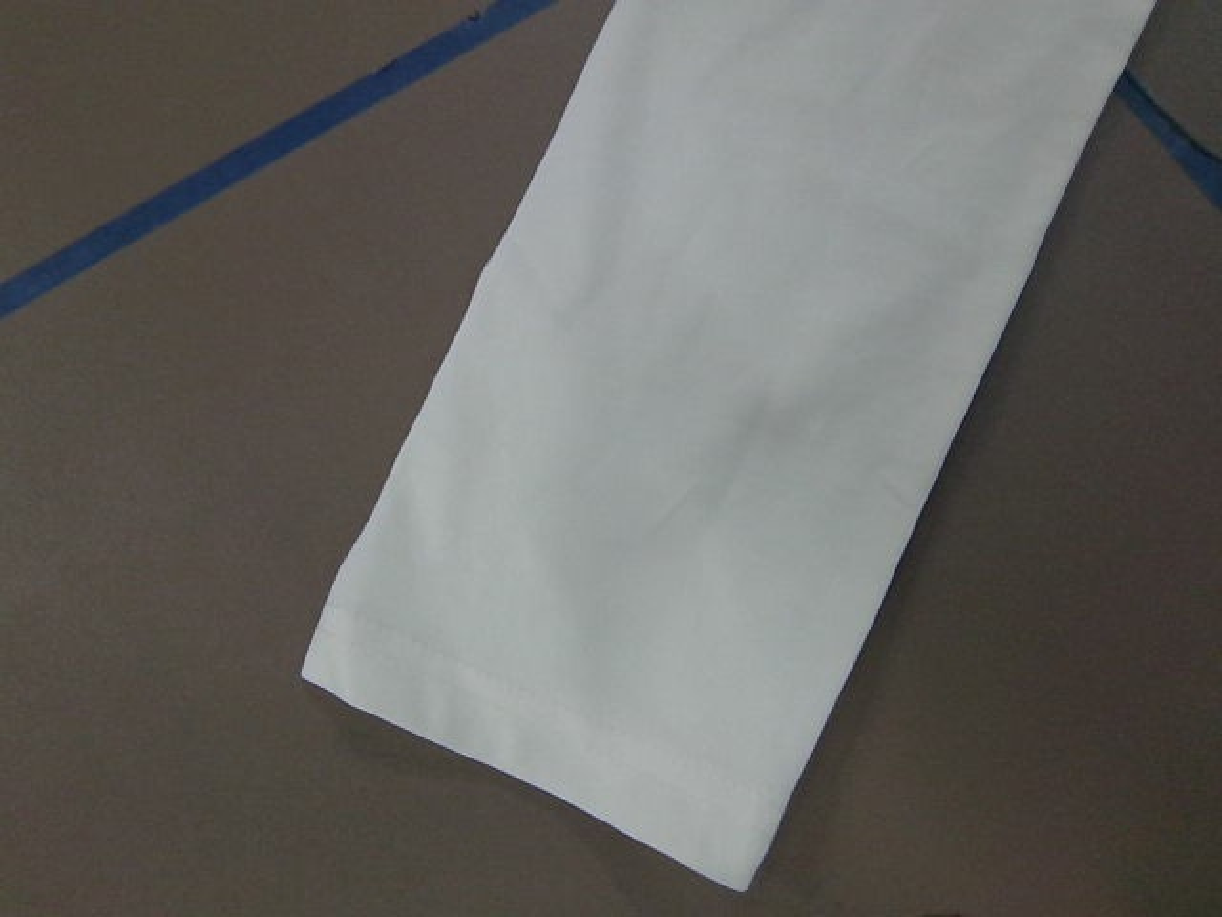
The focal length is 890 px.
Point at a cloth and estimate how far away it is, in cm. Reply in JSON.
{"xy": [613, 577], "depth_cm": 21.0}
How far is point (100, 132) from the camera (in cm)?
25.4
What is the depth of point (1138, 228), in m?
0.220
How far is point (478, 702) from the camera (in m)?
0.206
